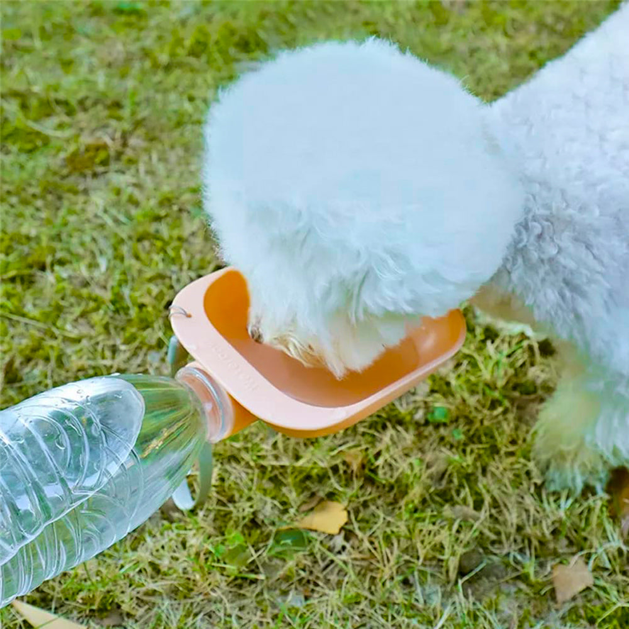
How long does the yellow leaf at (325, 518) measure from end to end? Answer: 3.0 centimetres
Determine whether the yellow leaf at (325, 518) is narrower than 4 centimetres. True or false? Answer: True
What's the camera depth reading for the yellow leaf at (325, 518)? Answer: 64.7 centimetres
